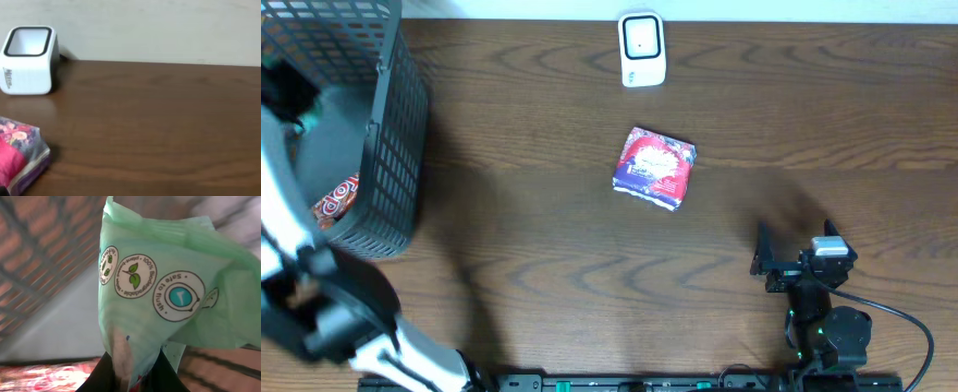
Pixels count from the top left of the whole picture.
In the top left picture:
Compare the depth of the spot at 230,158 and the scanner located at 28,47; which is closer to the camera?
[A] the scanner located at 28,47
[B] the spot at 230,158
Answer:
B
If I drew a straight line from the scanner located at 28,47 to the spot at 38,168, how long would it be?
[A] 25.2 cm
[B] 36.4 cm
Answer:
A
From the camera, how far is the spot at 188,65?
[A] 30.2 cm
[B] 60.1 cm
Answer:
B
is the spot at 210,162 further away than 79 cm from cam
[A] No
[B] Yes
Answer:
A
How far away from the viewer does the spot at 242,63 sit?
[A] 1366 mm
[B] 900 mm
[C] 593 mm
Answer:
C
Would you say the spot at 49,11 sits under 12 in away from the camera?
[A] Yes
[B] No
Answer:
B
